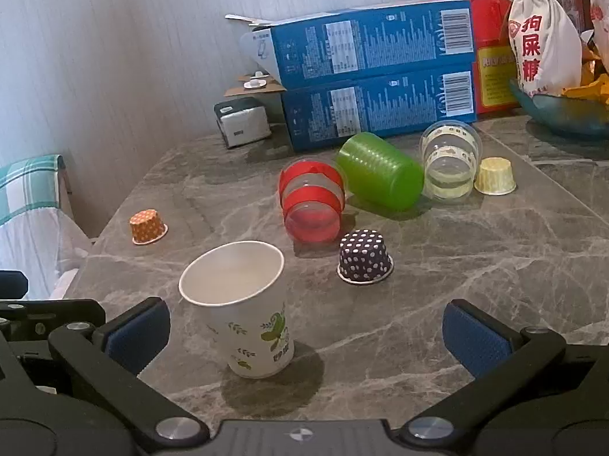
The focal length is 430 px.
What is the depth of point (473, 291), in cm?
32.1
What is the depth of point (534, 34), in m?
0.51
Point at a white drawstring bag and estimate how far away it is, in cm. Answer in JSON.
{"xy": [541, 30], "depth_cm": 49.6}
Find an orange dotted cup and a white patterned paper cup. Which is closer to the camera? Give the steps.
Orange dotted cup: at (146, 228), depth ≈ 50.4 cm
White patterned paper cup: at (246, 319), depth ≈ 25.2 cm
Depths: 25.2 < 50.4
Closer to the camera: white patterned paper cup
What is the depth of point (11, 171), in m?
0.86
